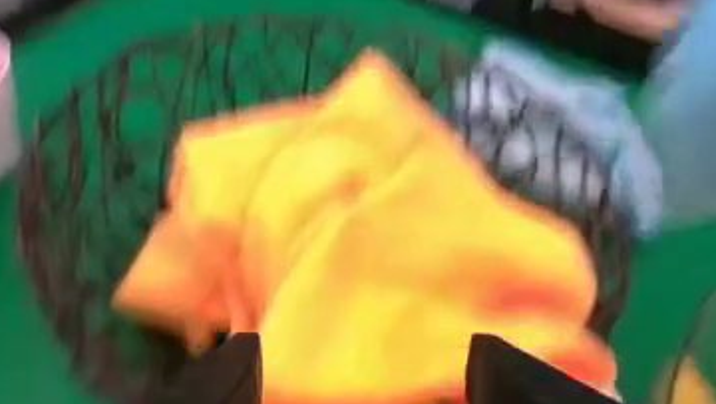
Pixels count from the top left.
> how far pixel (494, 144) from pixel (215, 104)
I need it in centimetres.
19.1
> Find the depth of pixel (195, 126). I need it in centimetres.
43.3
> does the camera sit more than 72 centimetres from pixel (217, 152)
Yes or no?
No.
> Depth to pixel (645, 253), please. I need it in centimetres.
50.2
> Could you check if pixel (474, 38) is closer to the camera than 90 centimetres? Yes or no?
Yes.
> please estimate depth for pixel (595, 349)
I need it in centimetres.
26.4
